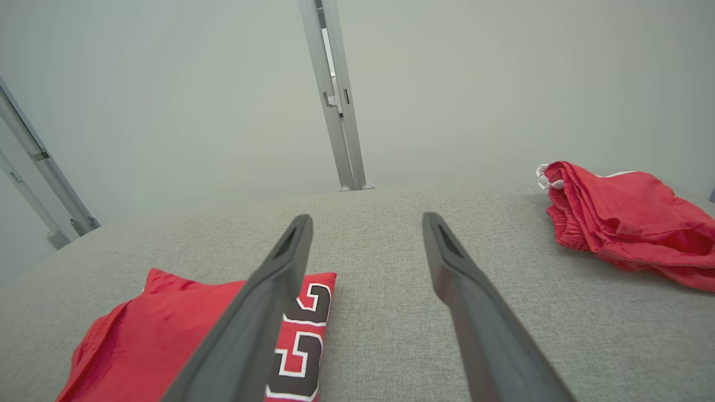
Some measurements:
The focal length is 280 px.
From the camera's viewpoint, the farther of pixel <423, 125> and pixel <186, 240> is pixel <423, 125>.
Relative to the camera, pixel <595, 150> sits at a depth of sixty-seven centimetres.
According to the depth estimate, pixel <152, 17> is sixty-five centimetres from the camera.
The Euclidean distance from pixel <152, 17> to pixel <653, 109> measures one hundred twenty-two centimetres.
